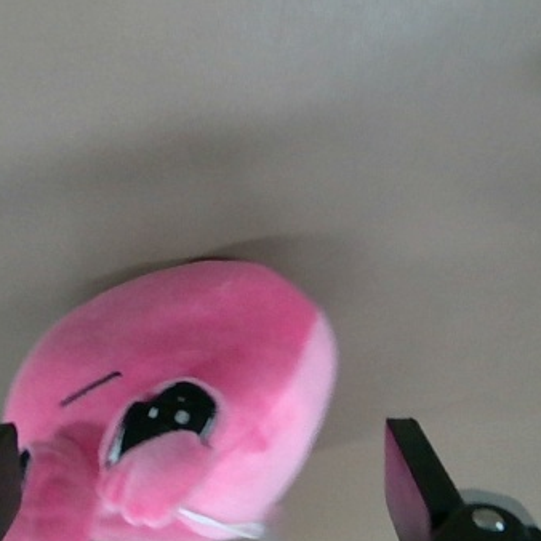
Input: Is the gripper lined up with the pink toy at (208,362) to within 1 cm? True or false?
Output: False
